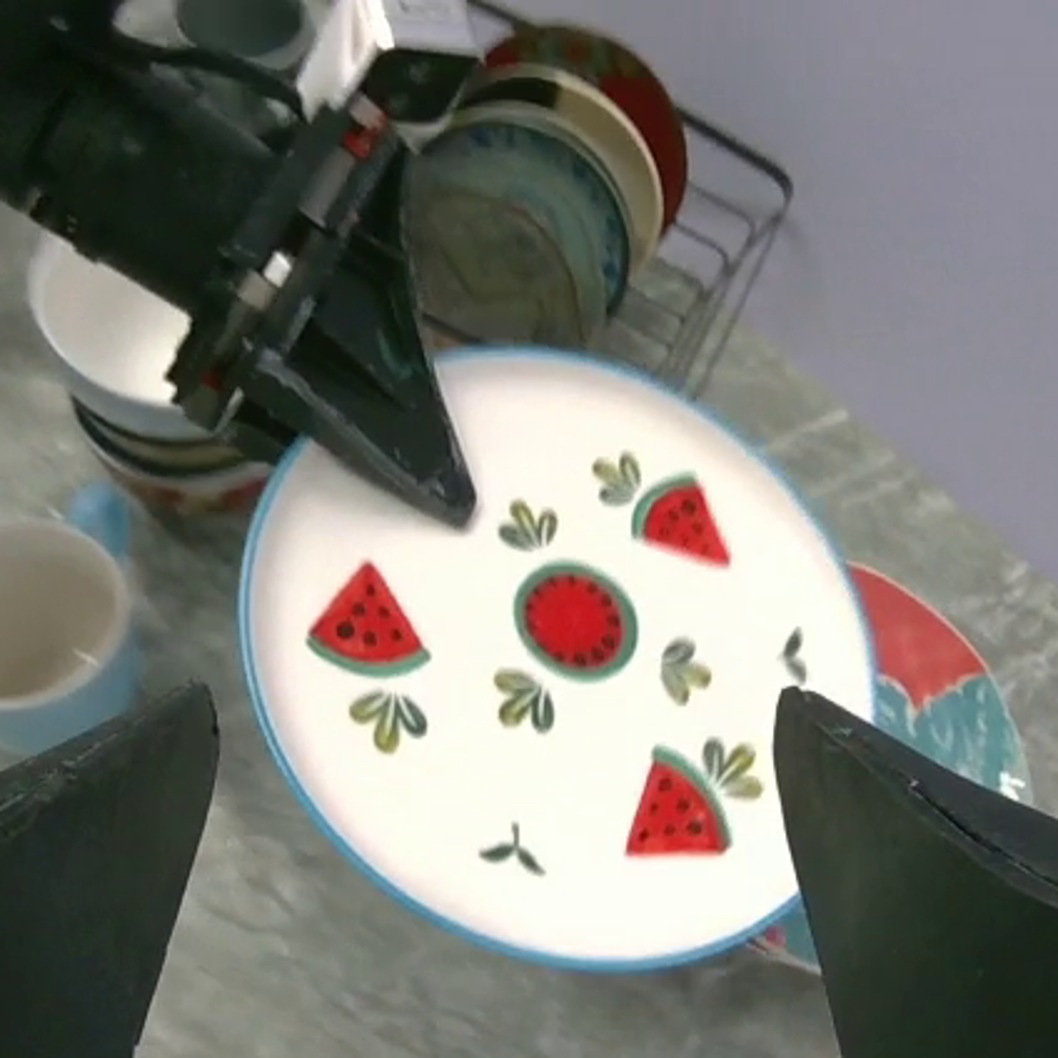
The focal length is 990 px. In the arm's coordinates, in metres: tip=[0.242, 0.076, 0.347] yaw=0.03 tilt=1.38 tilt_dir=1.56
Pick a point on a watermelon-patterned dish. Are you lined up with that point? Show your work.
Watermelon-patterned dish: pixel (520, 707)
Spot straight below the gripper: (399, 887)
Offset right in the picture: about 0.034 m
Offset up in the picture: about 0.056 m
Picture right, in the arm's axes = (cos(yaw), sin(yaw)) = (cos(0.03), sin(0.03)) = (1.000, 0.030)
Picture up, in the arm's axes = (-sin(yaw), cos(yaw)) = (-0.030, 1.000)
Move = offset right * picture right + offset up * picture up = 0.034 * (1.000, 0.030) + 0.056 * (-0.030, 1.000) = (0.032, 0.057) m
New position = tip + move = (0.242, 0.076) + (0.032, 0.057) = (0.274, 0.133) m
Distance to move = sqrt(0.032^2 + 0.057^2) = 0.065 m
Lined up (within 0.02 m)? 0.065 >= 0.02, so no
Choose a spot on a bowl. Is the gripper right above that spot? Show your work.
Bowl: pixel (111, 333)
Spot straight below the gripper: (399, 887)
Offset right in the picture: about -0.136 m
Offset up in the picture: about 0.255 m
Picture right, in the arm's axes = (cos(yaw), sin(yaw)) = (cos(0.03), sin(0.03)) = (1.000, 0.030)
Picture up, in the arm's axes = (-sin(yaw), cos(yaw)) = (-0.030, 1.000)
Move = offset right * picture right + offset up * picture up = -0.136 * (1.000, 0.030) + 0.255 * (-0.030, 1.000) = (-0.144, 0.251) m
New position = tip + move = (0.242, 0.076) + (-0.144, 0.251) = (0.098, 0.327) m
Distance to move = sqrt((-0.144)^2 + 0.251^2) = 0.289 m
Lined up (within 0.02 m)? 0.289 >= 0.02, so no
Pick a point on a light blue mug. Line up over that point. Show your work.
Light blue mug: pixel (16, 627)
Spot straight below the gripper: (399, 887)
Offset right in the picture: about -0.164 m
Offset up in the picture: about 0.139 m
Picture right, in the arm's axes = (cos(yaw), sin(yaw)) = (cos(0.03), sin(0.03)) = (1.000, 0.030)
Picture up, in the arm's axes = (-sin(yaw), cos(yaw)) = (-0.030, 1.000)
Move = offset right * picture right + offset up * picture up = -0.164 * (1.000, 0.030) + 0.139 * (-0.030, 1.000) = (-0.168, 0.134) m
New position = tip + move = (0.242, 0.076) + (-0.168, 0.134) = (0.074, 0.210) m
Distance to move = sqrt((-0.168)^2 + 0.134^2) = 0.215 m
Lined up before the move (within 0.02 m)? 0.215 >= 0.02, so no
